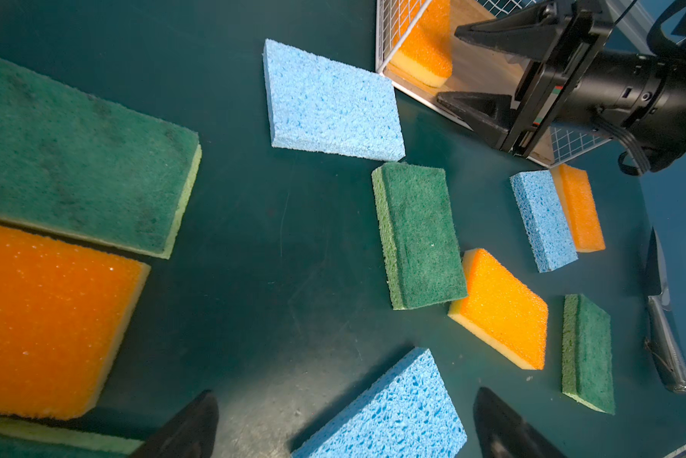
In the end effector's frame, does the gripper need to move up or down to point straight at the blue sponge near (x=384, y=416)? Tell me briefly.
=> It's down.
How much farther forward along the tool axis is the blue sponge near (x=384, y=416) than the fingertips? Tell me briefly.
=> Around 4.2 cm to go.
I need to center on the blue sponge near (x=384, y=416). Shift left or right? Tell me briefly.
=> Looks like right.
